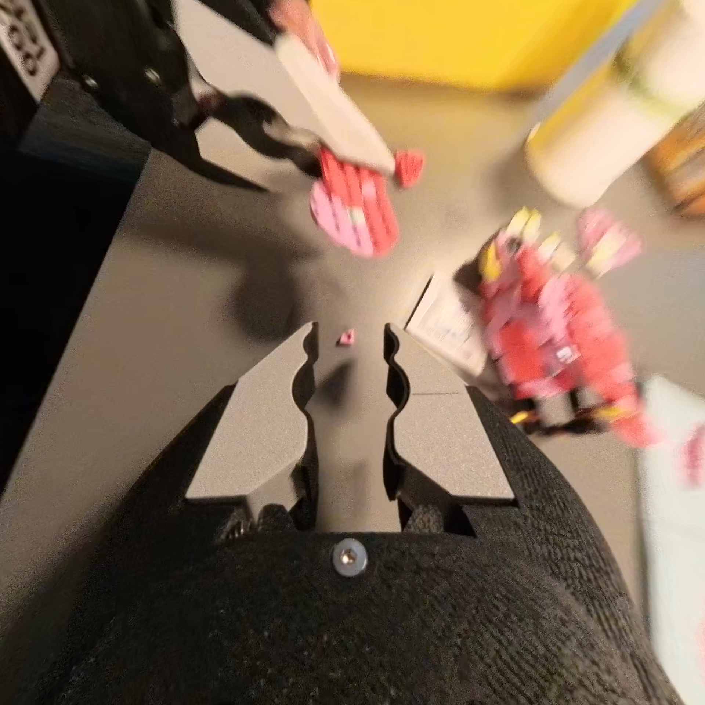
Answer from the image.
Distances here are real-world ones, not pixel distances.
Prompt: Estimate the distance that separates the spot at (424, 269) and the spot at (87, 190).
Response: 28.3 cm

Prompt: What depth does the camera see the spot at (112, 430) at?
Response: 12.9 cm

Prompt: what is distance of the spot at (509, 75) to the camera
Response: 28.6 cm

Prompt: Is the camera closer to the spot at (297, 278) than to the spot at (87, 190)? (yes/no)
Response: yes

